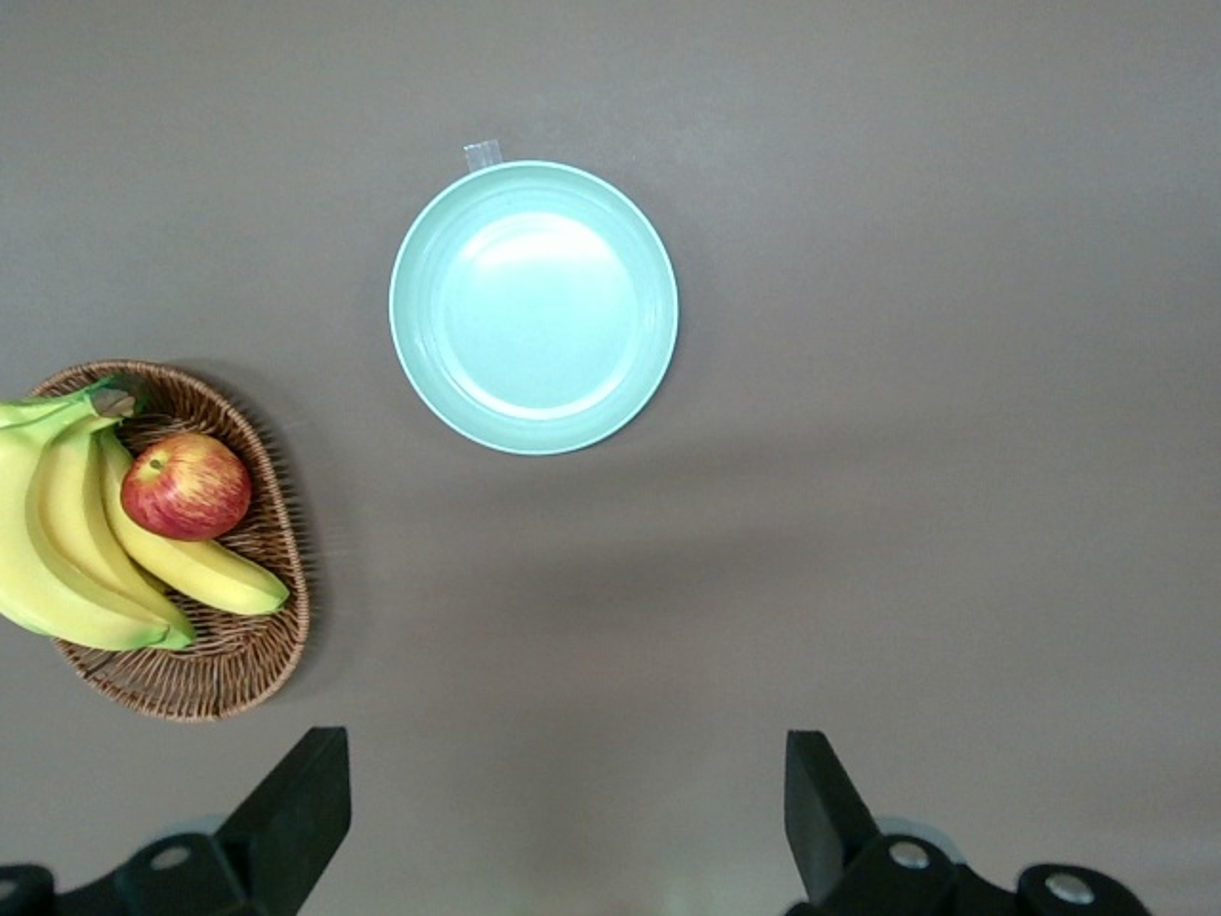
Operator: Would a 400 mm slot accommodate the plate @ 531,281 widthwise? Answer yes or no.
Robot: yes
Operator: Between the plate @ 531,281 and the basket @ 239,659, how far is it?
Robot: around 370 mm
